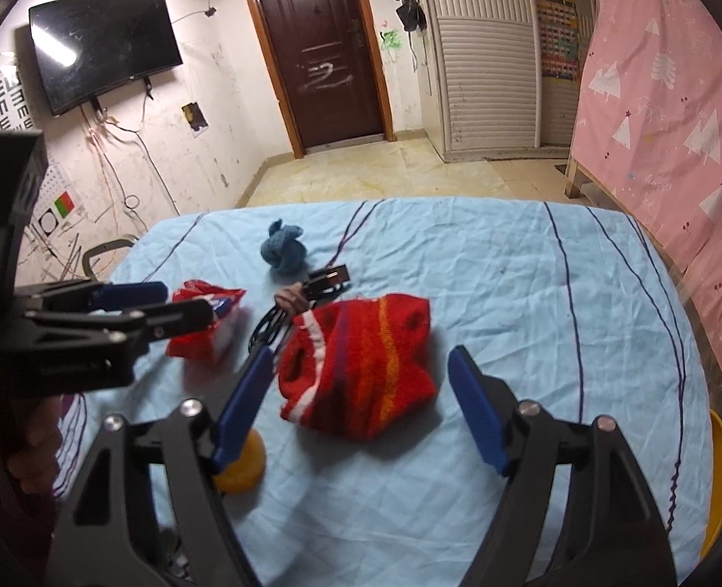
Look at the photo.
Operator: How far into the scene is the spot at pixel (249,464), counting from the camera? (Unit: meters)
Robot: 0.112 m
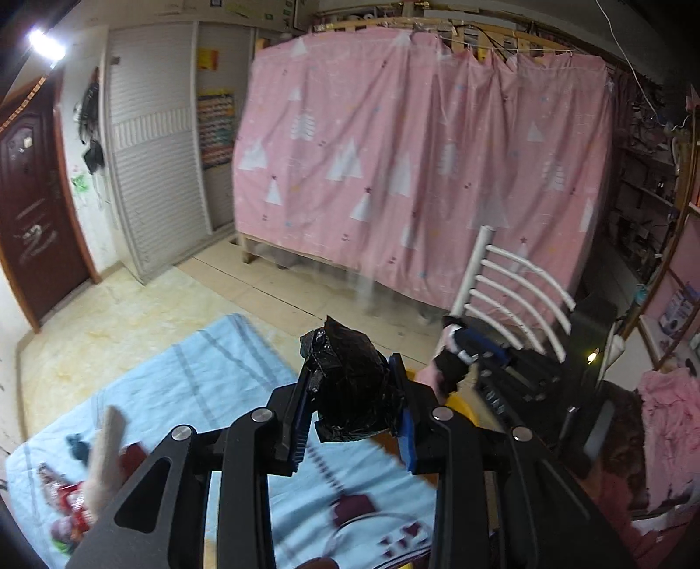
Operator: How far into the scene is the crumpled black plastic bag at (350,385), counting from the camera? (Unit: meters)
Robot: 0.097 m
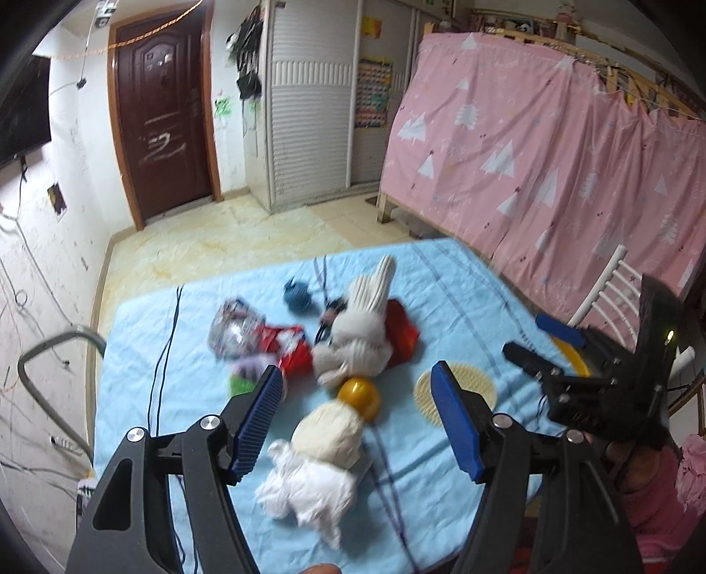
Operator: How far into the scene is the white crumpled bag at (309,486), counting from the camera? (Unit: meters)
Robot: 0.147 m
